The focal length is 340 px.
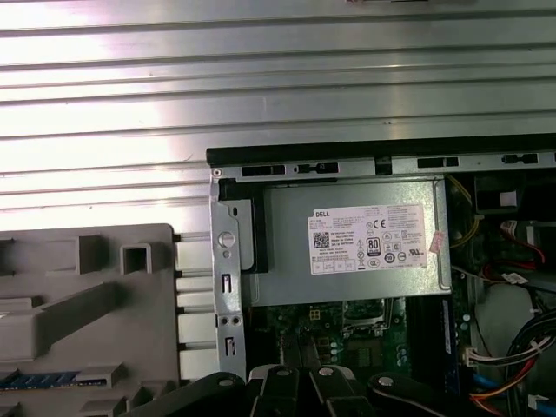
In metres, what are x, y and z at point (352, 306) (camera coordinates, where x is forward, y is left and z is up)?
(0.365, -0.079, -0.099)

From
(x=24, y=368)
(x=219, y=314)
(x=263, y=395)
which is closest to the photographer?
(x=263, y=395)

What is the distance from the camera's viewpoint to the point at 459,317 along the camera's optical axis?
361 millimetres

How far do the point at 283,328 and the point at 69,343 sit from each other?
23.1cm

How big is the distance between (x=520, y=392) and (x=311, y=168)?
30.0cm

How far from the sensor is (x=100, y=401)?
357 mm

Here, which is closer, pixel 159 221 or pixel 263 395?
pixel 263 395

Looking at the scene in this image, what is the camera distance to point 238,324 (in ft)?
0.68

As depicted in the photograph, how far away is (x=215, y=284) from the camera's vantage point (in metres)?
0.21

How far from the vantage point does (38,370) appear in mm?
363

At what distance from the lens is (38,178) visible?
1.241 ft

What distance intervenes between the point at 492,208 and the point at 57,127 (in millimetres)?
430

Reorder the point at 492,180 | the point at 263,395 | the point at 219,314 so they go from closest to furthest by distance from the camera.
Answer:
the point at 263,395
the point at 219,314
the point at 492,180

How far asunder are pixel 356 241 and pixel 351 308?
16.4 centimetres

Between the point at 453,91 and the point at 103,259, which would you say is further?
the point at 453,91

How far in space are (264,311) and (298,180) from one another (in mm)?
187

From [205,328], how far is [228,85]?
27.3cm

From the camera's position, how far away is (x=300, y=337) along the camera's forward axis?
0.36m

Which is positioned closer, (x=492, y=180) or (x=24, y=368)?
(x=492, y=180)

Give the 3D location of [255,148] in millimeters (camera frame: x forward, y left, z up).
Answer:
(215, 14, 40)

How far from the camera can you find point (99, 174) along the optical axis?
0.38m

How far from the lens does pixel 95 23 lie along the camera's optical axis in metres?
0.39

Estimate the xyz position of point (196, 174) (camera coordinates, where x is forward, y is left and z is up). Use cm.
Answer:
(38.3, 9.1, 4.3)
